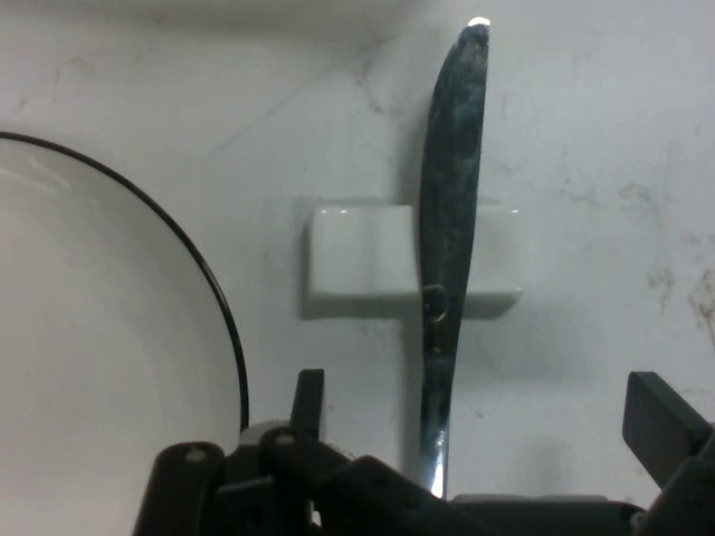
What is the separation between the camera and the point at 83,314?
0.731 ft

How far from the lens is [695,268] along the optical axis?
0.230m

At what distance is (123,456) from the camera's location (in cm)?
21.5

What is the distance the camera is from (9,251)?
0.226 metres

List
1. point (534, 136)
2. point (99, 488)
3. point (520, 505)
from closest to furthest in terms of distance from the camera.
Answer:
point (520, 505), point (99, 488), point (534, 136)

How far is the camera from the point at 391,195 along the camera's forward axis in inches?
9.20

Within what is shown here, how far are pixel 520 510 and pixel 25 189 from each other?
0.194 metres

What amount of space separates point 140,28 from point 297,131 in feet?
0.226

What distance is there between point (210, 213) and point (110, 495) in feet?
0.313

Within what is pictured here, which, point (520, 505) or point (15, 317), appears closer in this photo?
point (520, 505)

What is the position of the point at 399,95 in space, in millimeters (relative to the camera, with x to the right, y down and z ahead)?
(15, -61, 241)

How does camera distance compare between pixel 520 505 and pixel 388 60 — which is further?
pixel 388 60

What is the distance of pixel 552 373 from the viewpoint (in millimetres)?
224

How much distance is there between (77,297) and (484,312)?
0.135m

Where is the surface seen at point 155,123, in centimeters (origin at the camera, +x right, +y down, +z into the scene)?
(-7.1, -5.0, 23.8)

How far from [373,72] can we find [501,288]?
3.58 inches

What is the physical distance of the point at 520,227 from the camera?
219 millimetres

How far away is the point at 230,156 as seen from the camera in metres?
0.236

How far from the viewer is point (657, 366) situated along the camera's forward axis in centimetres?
22.5

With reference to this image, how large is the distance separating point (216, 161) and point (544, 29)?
0.417 feet

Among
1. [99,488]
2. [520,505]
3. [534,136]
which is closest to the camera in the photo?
[520,505]

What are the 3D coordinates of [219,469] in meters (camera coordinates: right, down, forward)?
(-0.024, 0.035, 0.118)

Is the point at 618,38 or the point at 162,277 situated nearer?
the point at 162,277
